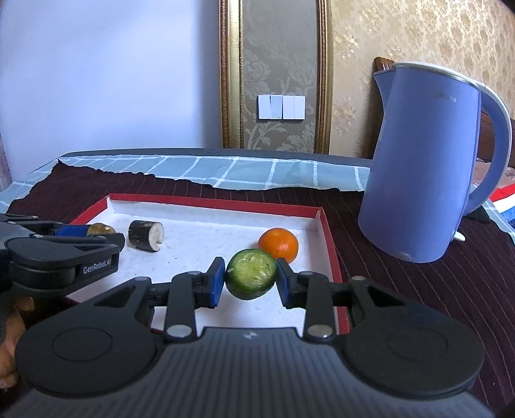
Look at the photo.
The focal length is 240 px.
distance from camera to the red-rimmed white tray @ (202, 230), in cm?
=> Approx. 30.5 cm.
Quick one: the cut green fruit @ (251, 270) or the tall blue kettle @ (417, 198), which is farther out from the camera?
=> The tall blue kettle.
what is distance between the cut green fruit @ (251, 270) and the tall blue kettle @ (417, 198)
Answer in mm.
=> Approx. 211 mm.
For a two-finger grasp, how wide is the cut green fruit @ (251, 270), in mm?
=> Approx. 26 mm.
